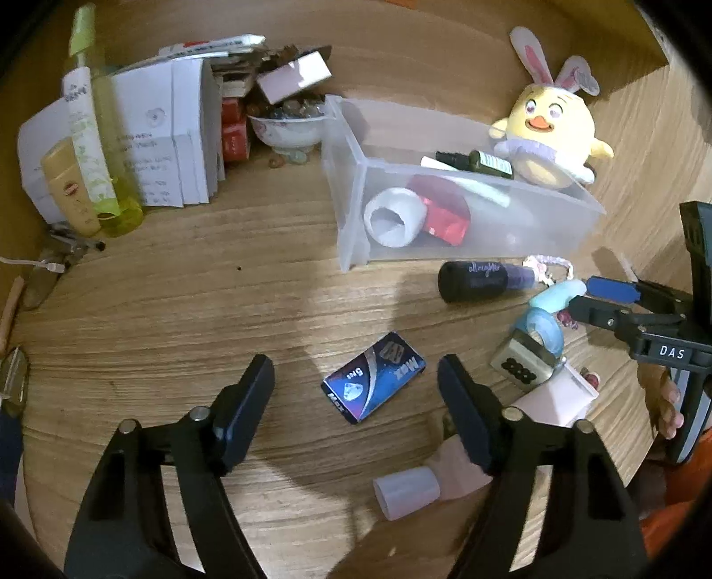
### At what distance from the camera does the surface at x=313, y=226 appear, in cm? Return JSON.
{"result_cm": 20.6}

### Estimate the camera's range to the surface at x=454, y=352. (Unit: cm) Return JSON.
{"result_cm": 15.1}

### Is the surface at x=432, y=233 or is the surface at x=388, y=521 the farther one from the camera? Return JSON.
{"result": "surface at x=432, y=233"}

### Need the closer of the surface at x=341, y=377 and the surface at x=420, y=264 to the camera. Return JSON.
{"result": "surface at x=341, y=377"}

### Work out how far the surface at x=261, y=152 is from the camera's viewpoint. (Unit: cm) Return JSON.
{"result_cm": 28.3}

